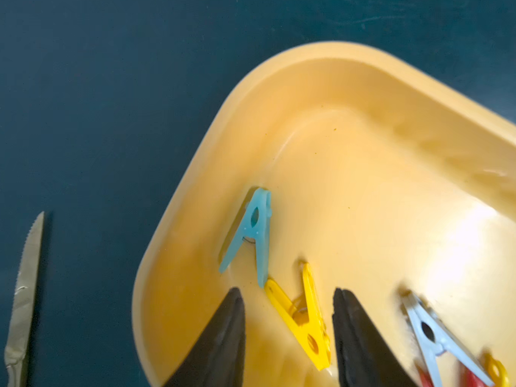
**Should the end effector go left or right so it's aligned with the light blue clothespin at (254, 228)?**
left

**To grab the knife, do I steer left or right?**
left

**The knife: still ahead of the fingertips after they advance 0.15 m in the direction they face? Answer yes or no.**
no

